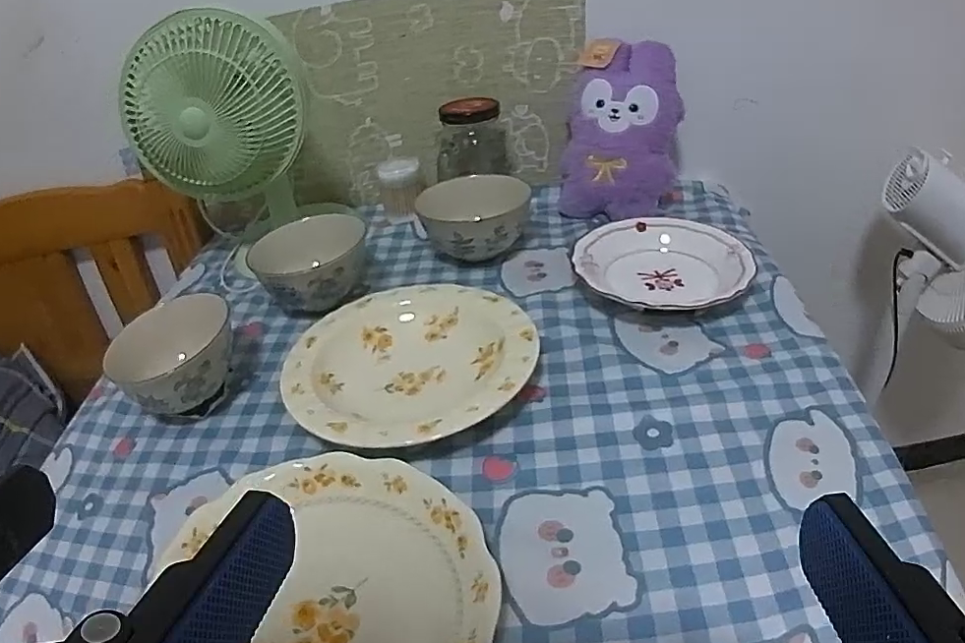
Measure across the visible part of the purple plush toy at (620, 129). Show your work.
Actual size: about 12.2 cm
Edge pixels: (569, 124), (673, 135)
Apparent size = sqrt((673 - 569)^2 + (135 - 124)^2) = 105 px
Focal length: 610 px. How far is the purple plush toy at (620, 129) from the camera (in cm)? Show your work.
Depth = focal length * actual size / apparent size = 610 * 12.2 / 105 = 70.9 cm
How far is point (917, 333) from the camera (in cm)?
99.5
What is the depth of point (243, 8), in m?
0.630
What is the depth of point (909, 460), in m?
1.206
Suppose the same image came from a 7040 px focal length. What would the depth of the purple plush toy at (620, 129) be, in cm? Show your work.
Depth = focal length * actual size / apparent size = 7040 * 12.2 / 105 = 818.0 cm
